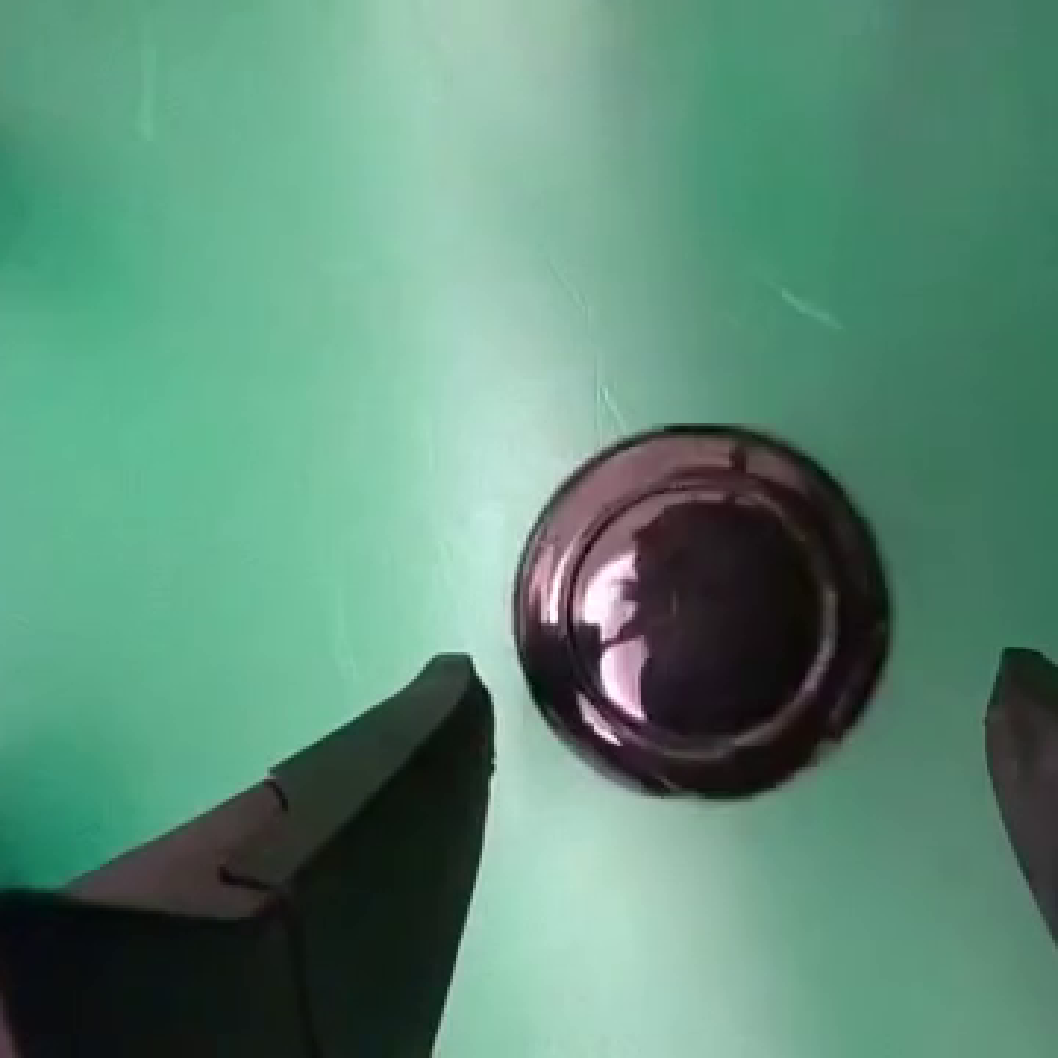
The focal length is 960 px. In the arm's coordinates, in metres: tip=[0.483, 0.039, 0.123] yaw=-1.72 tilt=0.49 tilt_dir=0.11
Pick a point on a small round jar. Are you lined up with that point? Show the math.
Small round jar: pixel (703, 609)
Going straight down, the gripper lands at: (737, 704)
Offset right in the picture ≈ -0.004 m
Offset up in the picture ≈ 0.011 m
Picture right, in the arm's axes = (cos(yaw), sin(yaw)) = (cos(-1.72), sin(-1.72)) = (-0.149, -0.989)
Picture up, in the arm's axes = (-sin(yaw), cos(yaw)) = (0.989, -0.149)
Move = offset right × picture right + offset up × picture up = -0.004 × (-0.149, -0.989) + 0.011 × (0.989, -0.149) = (0.011, 0.002) m
Goal = tip + move = (0.483, 0.039) + (0.011, 0.002) = (0.494, 0.041) m
Length of the move = √(0.011² + 0.002²) = 0.011 m
Lined up (within 0.02 m)? 0.011 < 0.02, so yes
